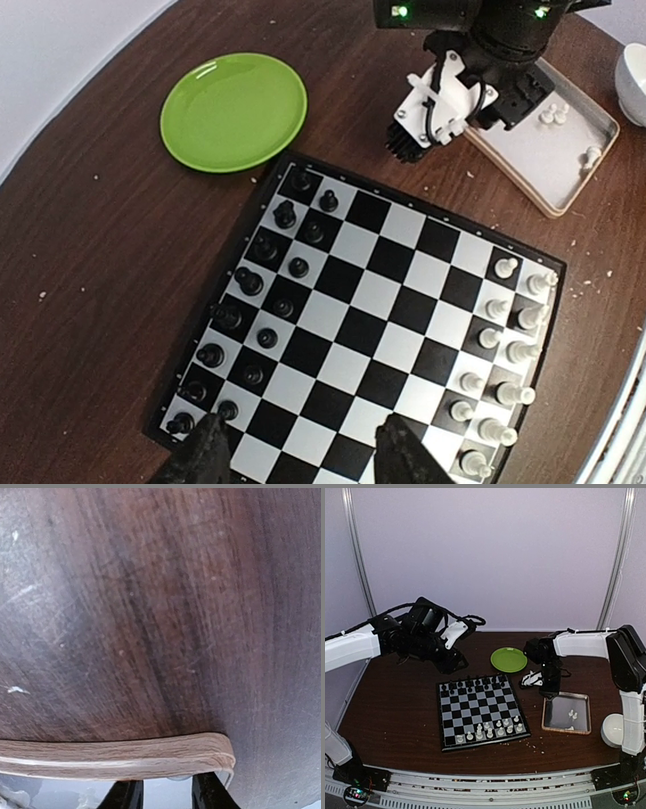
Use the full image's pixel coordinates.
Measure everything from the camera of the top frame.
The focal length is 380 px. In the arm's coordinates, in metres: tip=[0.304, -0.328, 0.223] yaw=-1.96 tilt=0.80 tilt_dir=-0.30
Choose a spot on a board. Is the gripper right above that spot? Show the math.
Board: pixel (378, 291)
Where the gripper would land: (324, 397)
Gap right in the picture ≈ 0.043 m
Gap up in the picture ≈ 0.082 m
Picture right, in the arm's axes = (cos(yaw), sin(yaw)) = (cos(-1.96), sin(-1.96)) = (-0.379, -0.925)
Picture up, in the arm's axes = (-sin(yaw), cos(yaw)) = (0.925, -0.379)
Move = gap right × picture right + gap up × picture up = 0.043 × (-0.379, -0.925) + 0.082 × (0.925, -0.379) = (0.060, -0.071) m
Target = tip + move = (0.304, -0.328) + (0.060, -0.071) = (0.364, -0.399) m
Length of the move = √(0.060² + (-0.071)²) = 0.093 m
Lined up (within 0.02 m)? 0.093 ≥ 0.02, so no
